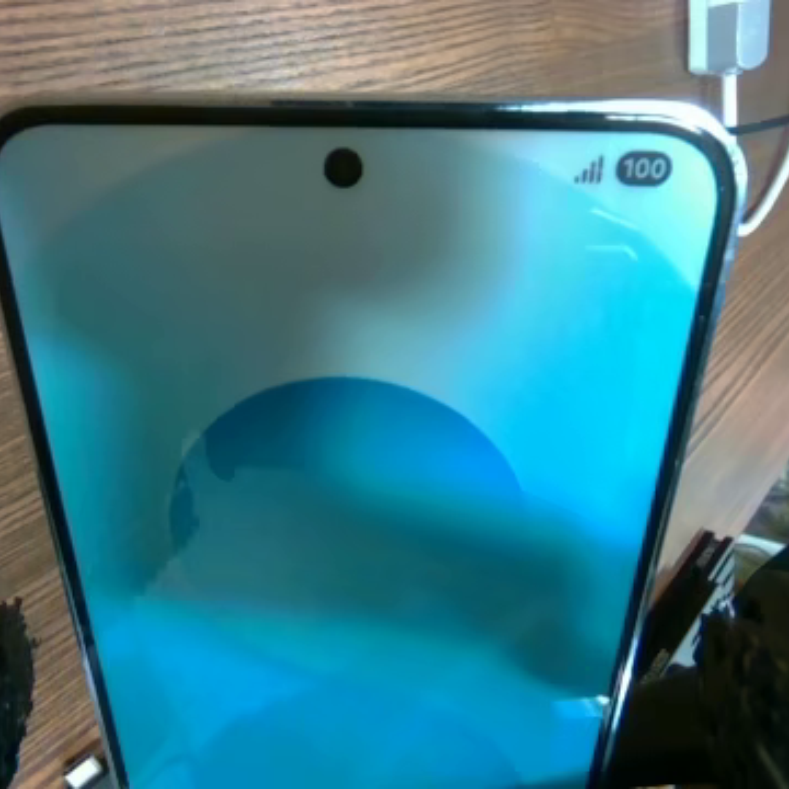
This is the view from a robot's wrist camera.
Reading the photo as a north-up map, which of the phone or the white adapter would you reach first when walking in from its northern edge?
The white adapter.
If we want the phone and the white adapter less likely to touch, which way should the phone be nudged sideways in the picture, left or right?
Left.
If something struck the white adapter on its right as seen in the photo, would the white adapter move toward the middle or the edge of the frame?
The middle.
Would the white adapter have a smaller row number than the phone in an image array where row 0 is the top?
Yes.
Suppose a cable pulls the white adapter and the phone toward the lens at the same speed. Does the white adapter arrive first?
No.
